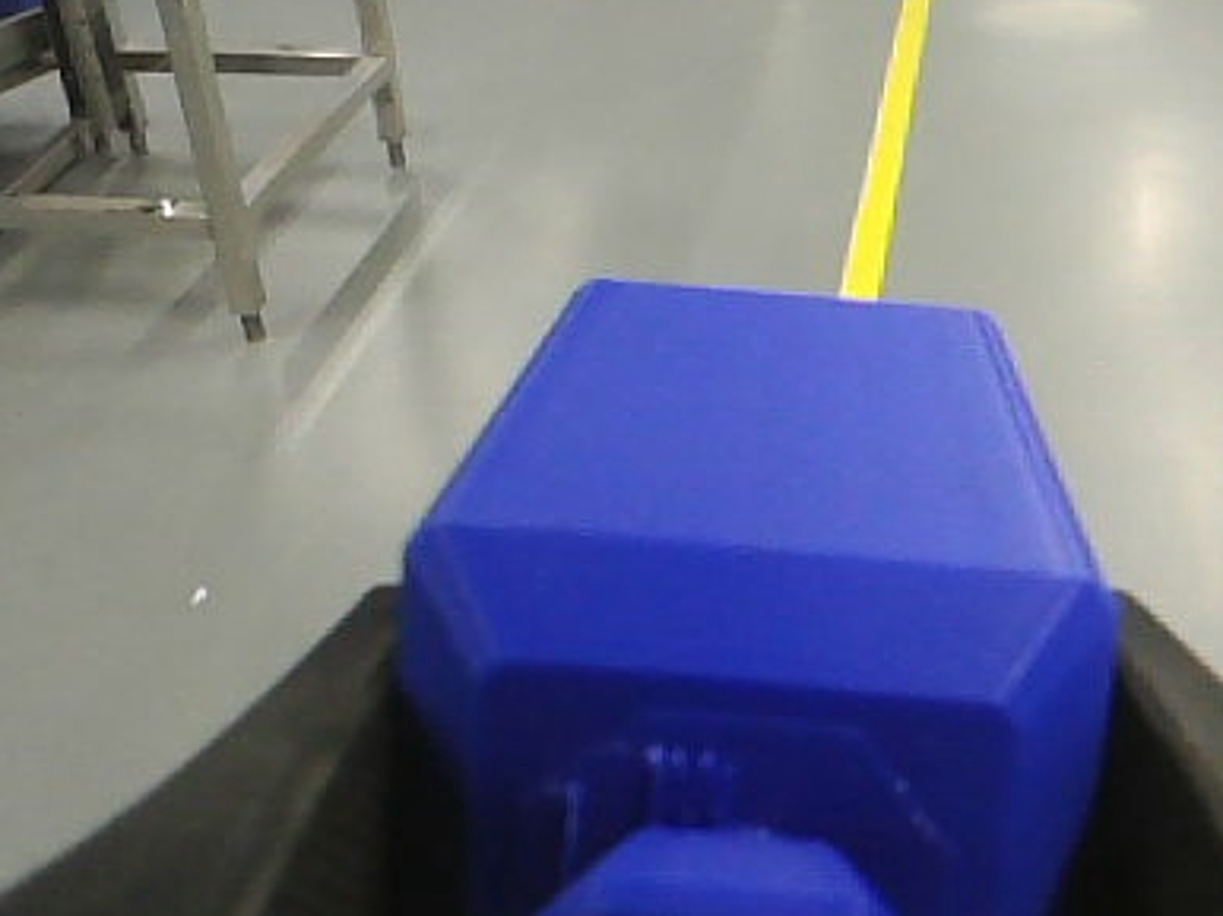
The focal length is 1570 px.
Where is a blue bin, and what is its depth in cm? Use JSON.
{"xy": [761, 654], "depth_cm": 8.8}
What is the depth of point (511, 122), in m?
2.760
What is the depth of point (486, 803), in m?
0.091
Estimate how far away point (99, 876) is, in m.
0.078
